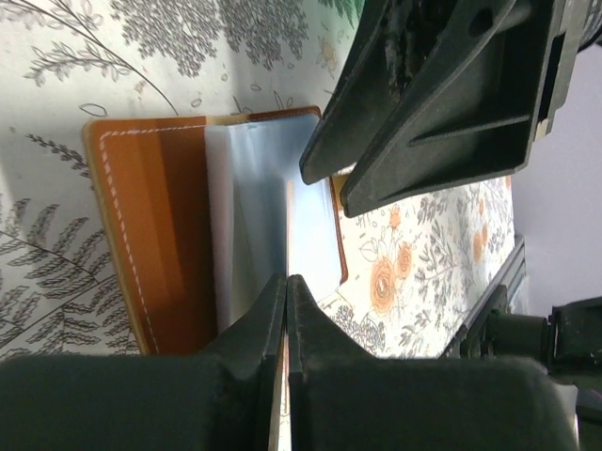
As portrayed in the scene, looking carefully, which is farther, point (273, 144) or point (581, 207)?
point (581, 207)

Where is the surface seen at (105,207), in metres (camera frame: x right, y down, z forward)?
(-0.063, -0.006, 0.128)

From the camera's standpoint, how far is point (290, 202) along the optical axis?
0.646 ft

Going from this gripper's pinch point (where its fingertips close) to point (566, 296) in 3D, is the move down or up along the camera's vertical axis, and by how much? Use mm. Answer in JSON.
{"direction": "down", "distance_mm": 109}

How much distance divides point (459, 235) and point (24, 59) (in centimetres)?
41.9

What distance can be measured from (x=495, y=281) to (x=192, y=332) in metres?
0.524

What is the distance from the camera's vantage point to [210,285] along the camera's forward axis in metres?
0.167

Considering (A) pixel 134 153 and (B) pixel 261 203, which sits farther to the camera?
(B) pixel 261 203

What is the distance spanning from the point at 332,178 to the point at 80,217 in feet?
0.476

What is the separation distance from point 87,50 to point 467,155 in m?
0.149

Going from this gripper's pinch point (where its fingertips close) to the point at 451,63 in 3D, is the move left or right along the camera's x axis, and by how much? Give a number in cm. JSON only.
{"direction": "right", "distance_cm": 5.7}

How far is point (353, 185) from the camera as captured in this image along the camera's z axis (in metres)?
0.156

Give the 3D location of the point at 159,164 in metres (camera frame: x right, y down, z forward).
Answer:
(-0.052, -0.022, 0.148)

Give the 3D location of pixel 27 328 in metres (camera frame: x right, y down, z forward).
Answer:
(-0.080, 0.030, 0.115)

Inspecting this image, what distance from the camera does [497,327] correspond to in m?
0.484

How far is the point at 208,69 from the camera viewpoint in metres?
0.170

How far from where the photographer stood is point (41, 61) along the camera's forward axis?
11.9cm

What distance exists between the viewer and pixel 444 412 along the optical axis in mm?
31

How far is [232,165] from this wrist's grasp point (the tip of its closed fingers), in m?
0.053

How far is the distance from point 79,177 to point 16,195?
1.9cm

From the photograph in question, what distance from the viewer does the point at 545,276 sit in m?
0.750

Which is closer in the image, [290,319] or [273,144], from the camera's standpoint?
[290,319]

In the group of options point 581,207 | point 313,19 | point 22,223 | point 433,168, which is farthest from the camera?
point 581,207

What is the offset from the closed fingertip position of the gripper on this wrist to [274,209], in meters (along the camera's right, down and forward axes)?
(-0.008, -0.027, 0.038)

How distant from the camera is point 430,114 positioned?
0.153 m

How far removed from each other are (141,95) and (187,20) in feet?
0.135

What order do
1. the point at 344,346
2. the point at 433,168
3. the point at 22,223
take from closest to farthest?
the point at 344,346 < the point at 22,223 < the point at 433,168
